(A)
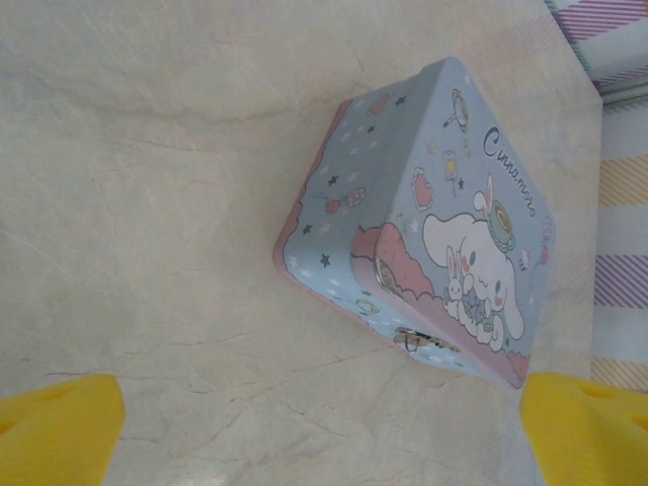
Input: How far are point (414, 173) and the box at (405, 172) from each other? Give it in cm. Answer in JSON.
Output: {"answer_cm": 0.7}
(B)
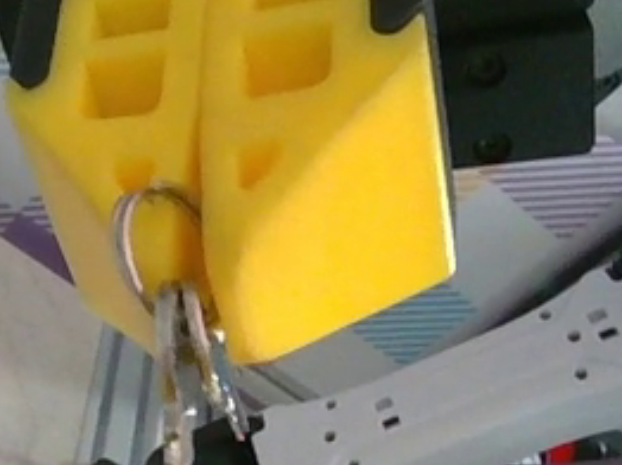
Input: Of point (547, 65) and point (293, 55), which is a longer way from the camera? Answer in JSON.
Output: {"answer": "point (547, 65)"}
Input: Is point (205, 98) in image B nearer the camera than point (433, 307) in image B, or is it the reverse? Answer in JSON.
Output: {"answer": "point (205, 98) in image B"}
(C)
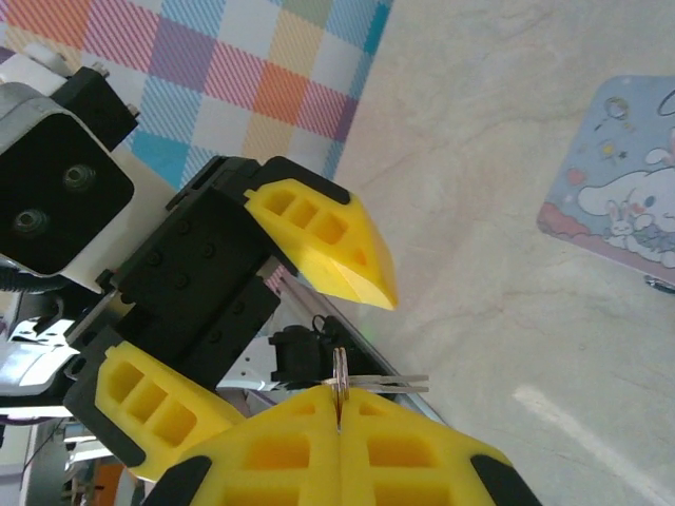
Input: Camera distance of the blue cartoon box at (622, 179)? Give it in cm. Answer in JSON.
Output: {"answer_cm": 29.7}
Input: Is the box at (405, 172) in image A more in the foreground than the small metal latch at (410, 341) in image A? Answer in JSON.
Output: {"answer": true}
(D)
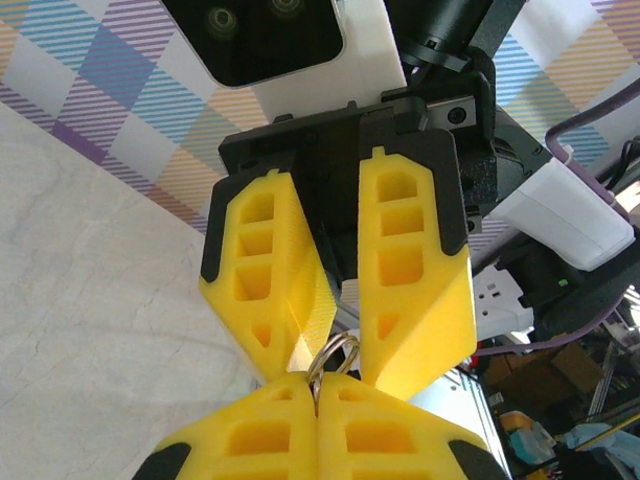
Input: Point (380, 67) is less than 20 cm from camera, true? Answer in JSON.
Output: {"answer": true}
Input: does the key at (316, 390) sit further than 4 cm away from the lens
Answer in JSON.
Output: {"answer": true}
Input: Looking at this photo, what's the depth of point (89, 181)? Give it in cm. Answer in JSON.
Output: {"answer_cm": 58.3}
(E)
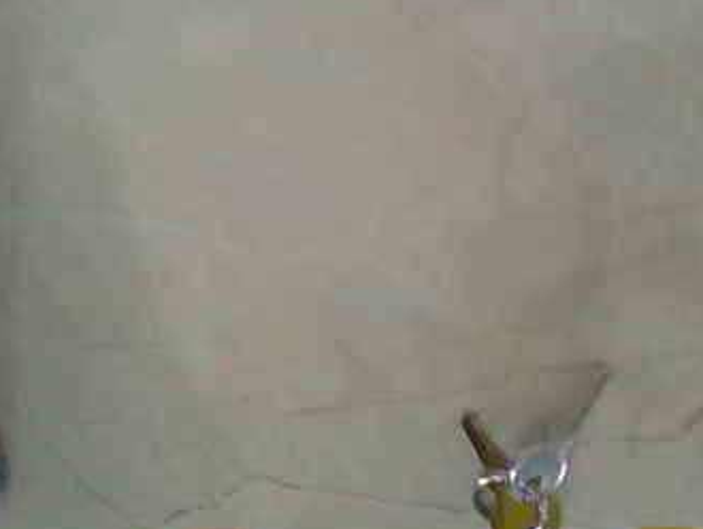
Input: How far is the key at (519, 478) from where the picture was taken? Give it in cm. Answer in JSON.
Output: {"answer_cm": 16.6}
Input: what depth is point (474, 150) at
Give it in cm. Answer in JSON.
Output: {"answer_cm": 15.8}
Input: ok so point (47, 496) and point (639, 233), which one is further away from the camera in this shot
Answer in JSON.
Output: {"answer": "point (47, 496)"}
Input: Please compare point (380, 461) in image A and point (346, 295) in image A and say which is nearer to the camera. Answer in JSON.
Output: {"answer": "point (346, 295) in image A"}
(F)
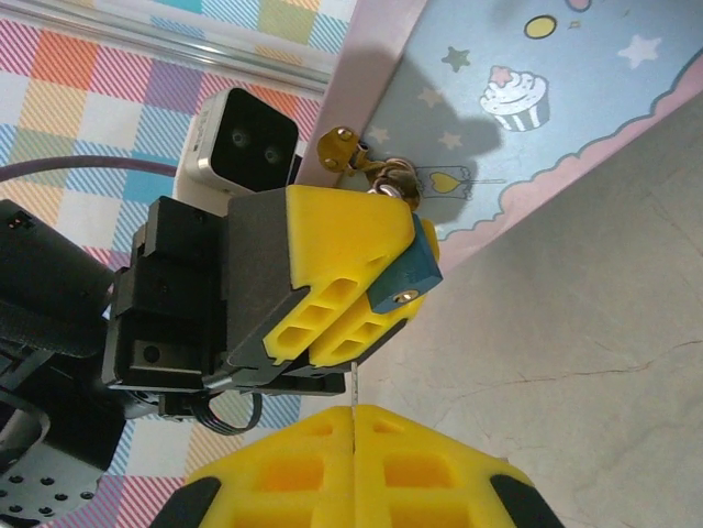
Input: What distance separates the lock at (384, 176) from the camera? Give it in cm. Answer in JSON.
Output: {"answer_cm": 14.3}
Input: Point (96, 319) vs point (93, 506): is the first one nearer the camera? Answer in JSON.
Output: {"answer": true}
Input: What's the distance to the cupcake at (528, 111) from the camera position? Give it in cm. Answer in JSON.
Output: {"answer_cm": 10.9}
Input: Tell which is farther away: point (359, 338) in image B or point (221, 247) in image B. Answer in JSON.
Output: {"answer": "point (359, 338) in image B"}
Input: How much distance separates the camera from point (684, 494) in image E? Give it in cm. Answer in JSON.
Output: {"answer_cm": 15.5}
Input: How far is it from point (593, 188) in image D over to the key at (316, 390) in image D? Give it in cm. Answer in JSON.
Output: {"answer_cm": 32.4}
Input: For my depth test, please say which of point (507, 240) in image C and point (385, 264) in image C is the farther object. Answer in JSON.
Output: {"answer": "point (507, 240) in image C"}
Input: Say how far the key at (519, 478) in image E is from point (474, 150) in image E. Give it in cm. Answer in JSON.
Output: {"answer_cm": 6.6}
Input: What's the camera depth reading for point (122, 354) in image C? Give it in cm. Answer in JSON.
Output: {"answer_cm": 13.3}
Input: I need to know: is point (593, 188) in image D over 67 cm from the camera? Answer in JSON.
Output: {"answer": false}
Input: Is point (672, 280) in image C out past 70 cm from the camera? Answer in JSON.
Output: {"answer": false}
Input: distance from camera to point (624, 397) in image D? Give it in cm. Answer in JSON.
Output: {"answer_cm": 318.0}
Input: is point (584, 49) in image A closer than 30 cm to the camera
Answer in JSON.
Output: {"answer": false}
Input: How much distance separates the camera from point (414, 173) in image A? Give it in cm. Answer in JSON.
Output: {"answer_cm": 17.6}
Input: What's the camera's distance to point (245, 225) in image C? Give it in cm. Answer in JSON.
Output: {"answer_cm": 17.7}
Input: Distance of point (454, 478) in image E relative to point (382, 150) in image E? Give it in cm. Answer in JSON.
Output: {"answer_cm": 6.8}
